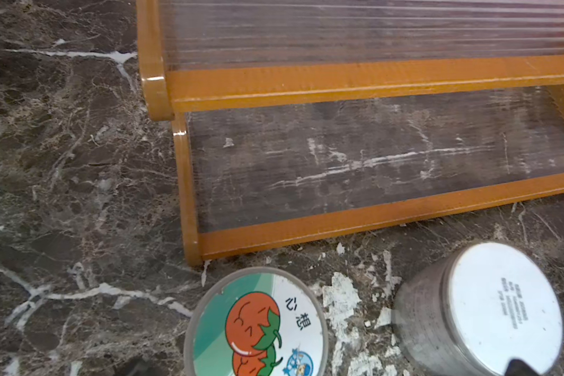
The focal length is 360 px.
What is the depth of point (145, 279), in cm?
28.5
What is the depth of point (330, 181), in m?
0.35
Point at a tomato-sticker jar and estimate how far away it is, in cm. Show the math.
Location: (256, 349)
Endpoints: (184, 350), (327, 350)
Span in the image = 327 - 184 = 143 px
True span ≈ 8.1 cm
Depth = focal length * true span / span in the image = 360 * 8.1 / 143 = 20.4 cm
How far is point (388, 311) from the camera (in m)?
0.32
